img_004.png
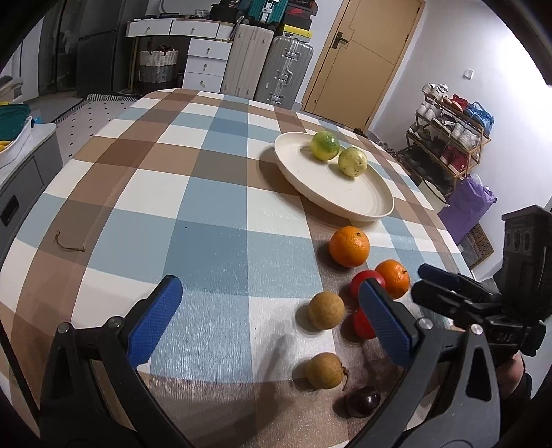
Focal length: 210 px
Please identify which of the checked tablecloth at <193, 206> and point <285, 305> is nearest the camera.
Point <285, 305>
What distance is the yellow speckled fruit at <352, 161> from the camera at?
13.3 in
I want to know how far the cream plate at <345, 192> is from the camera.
12.4 in
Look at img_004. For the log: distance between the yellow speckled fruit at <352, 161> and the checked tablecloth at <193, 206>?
10.5 in
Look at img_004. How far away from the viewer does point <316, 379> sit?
4.3 in
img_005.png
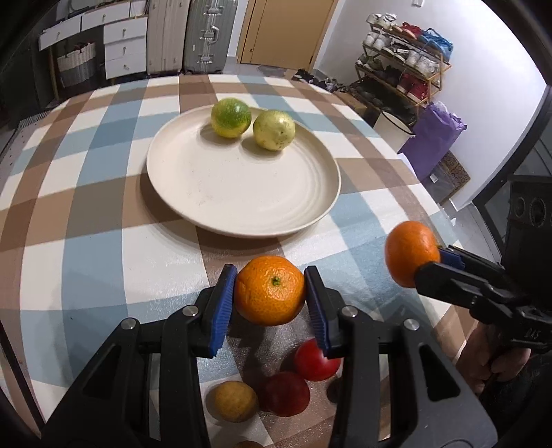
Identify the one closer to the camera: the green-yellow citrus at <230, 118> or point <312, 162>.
The green-yellow citrus at <230, 118>
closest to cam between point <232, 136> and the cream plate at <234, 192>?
The cream plate at <234, 192>
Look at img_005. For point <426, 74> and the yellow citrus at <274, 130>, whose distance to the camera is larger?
Point <426, 74>
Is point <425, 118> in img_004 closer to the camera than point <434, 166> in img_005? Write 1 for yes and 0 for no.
0
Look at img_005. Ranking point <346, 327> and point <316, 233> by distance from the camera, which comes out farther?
Point <316, 233>
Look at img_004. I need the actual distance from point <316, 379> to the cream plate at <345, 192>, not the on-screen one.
10.5 in
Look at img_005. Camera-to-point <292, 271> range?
4.5 in
